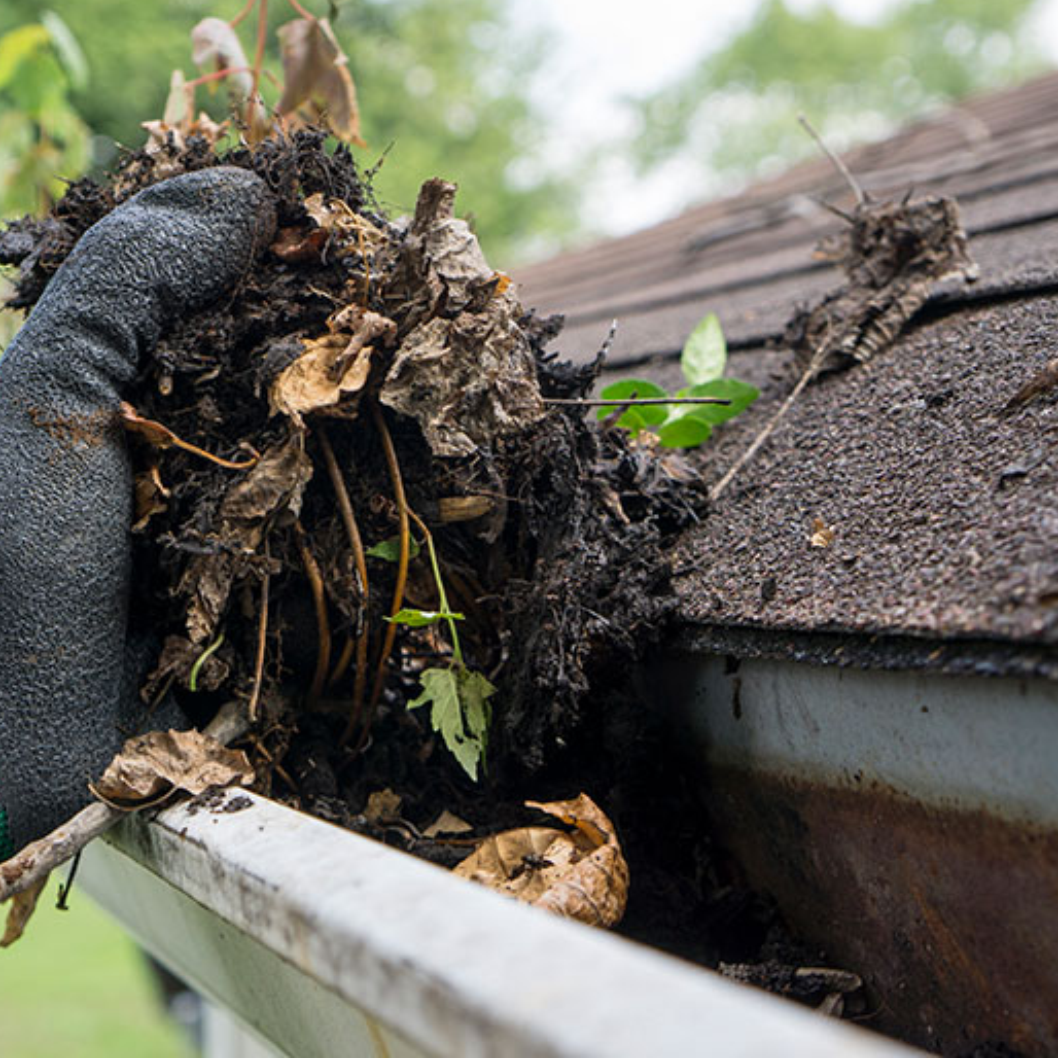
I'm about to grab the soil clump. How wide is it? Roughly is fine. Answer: 13 cm wide.
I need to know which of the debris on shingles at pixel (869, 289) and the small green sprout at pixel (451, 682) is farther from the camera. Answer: The more distant is the debris on shingles.
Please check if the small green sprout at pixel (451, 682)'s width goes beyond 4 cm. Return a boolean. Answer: False
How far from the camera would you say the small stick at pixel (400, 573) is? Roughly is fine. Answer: Estimated at 33 cm.
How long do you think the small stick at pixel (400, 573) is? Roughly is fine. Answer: I'd say 8 cm.
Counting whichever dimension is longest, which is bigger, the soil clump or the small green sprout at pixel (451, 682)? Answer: Looks like the soil clump.
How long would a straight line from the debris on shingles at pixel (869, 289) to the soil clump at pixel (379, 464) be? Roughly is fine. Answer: Best guess: 18 cm.
